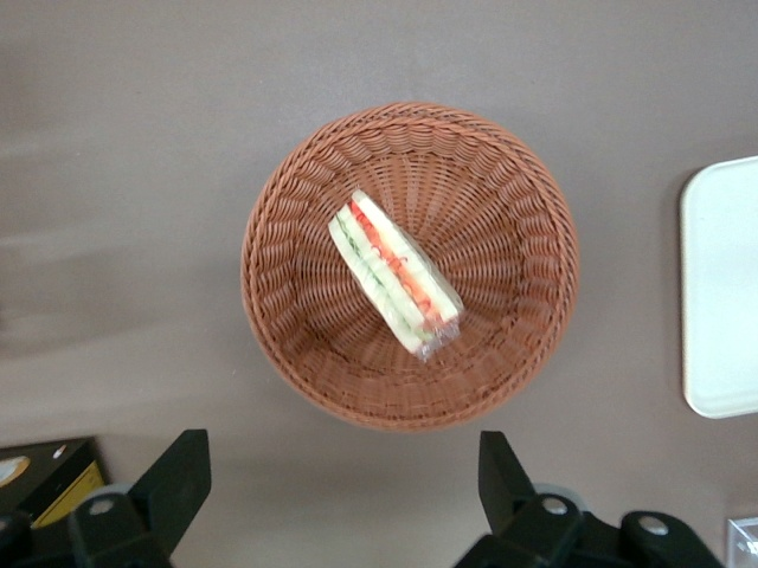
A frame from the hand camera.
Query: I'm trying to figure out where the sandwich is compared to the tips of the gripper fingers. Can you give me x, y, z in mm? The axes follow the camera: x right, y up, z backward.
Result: (22, 66, -190)
